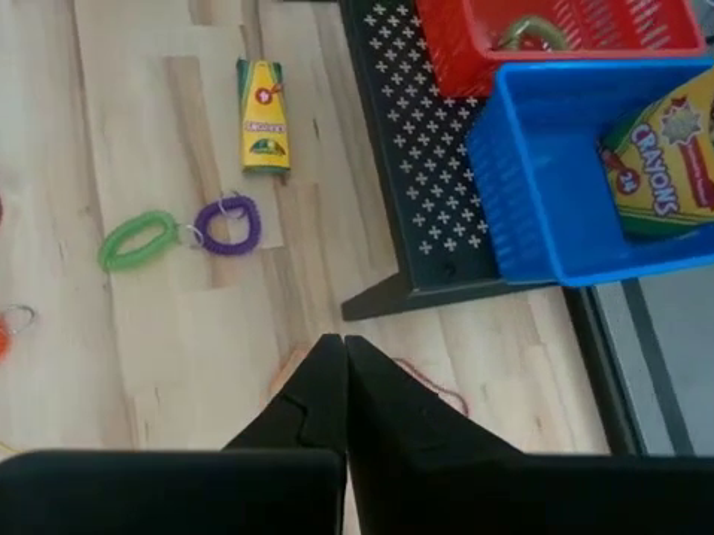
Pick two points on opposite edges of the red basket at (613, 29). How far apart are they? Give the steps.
True size ≈ 15.3 cm
Opposite edges: (430, 48), (704, 48)
Size in the image = 704 - 430 = 274 px
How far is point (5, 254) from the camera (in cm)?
34.1
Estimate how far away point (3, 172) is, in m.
0.35
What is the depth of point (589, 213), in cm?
29.5
